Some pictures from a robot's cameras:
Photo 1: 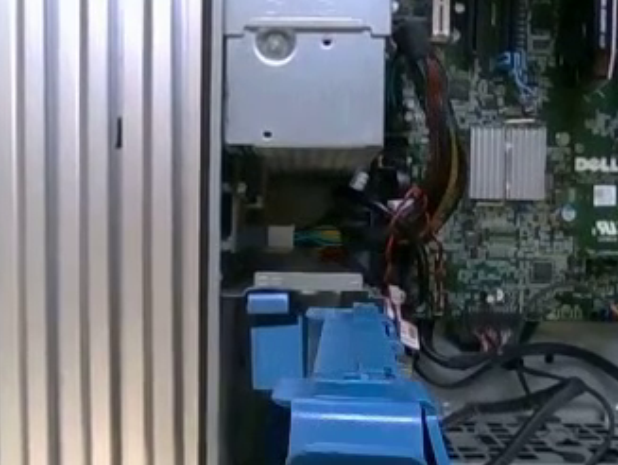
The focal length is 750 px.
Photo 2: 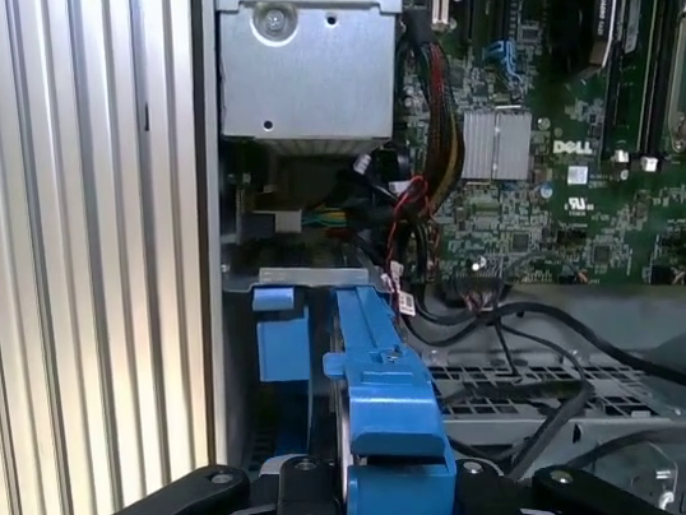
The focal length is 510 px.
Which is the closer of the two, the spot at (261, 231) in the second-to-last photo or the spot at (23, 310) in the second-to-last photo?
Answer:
spot at (261, 231) in the second-to-last photo
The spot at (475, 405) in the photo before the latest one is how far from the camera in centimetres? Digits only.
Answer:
45.6
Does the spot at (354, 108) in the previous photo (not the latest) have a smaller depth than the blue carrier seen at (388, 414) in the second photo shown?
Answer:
no
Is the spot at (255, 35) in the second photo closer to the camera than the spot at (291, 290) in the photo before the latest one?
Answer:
yes
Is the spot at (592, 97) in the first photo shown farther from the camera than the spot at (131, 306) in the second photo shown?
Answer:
yes
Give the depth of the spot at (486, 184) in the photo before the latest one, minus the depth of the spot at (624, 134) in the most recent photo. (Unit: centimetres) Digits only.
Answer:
11.0
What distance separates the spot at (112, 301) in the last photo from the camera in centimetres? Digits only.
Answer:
34.8
